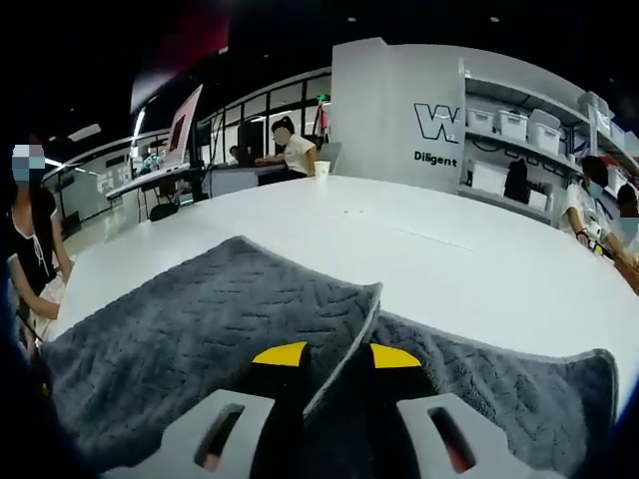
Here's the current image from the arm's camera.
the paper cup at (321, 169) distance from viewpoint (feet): 2.9
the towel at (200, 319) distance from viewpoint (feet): 0.5
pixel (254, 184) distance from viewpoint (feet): 6.6
